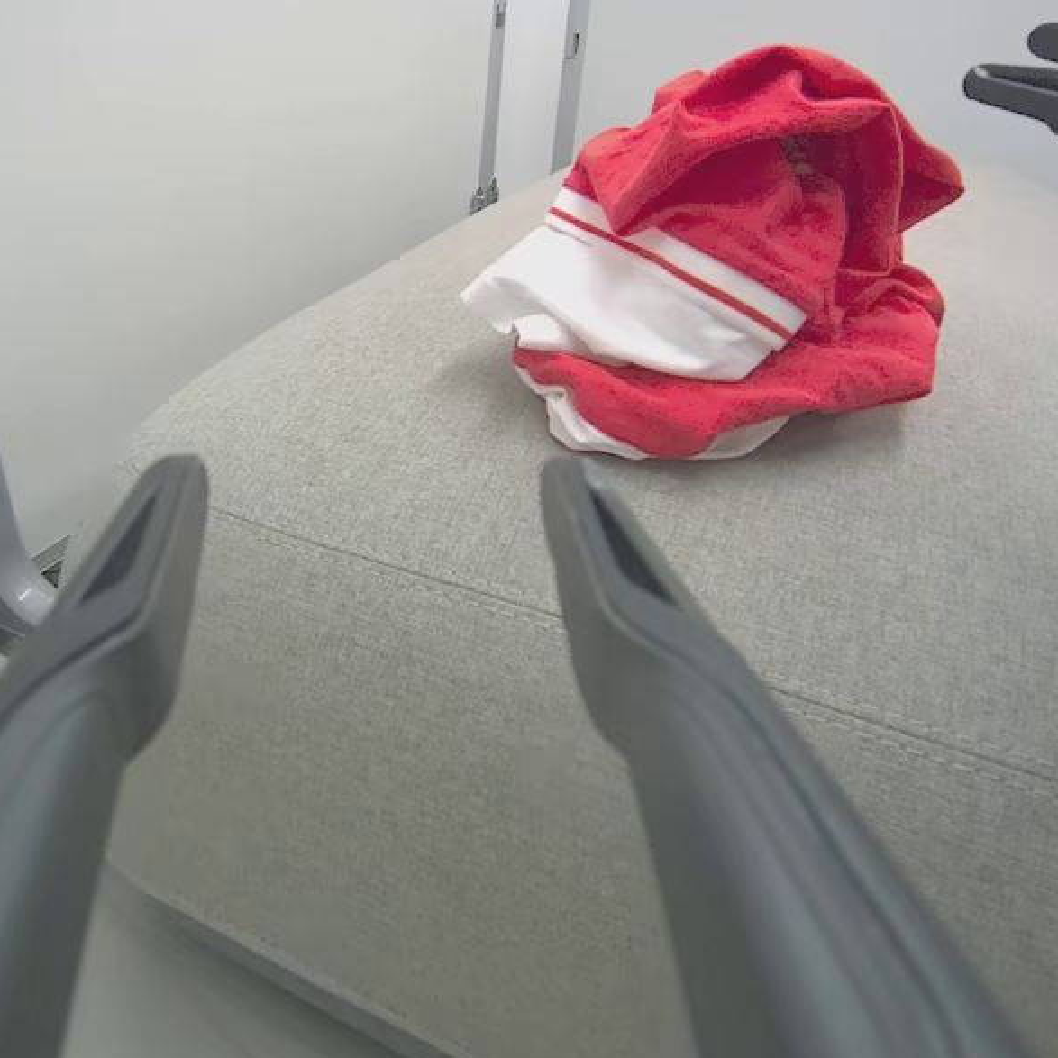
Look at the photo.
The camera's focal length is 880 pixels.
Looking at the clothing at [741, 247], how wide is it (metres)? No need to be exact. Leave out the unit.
0.13
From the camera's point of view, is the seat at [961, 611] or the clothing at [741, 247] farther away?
clothing
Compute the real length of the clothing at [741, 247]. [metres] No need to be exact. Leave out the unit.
0.18
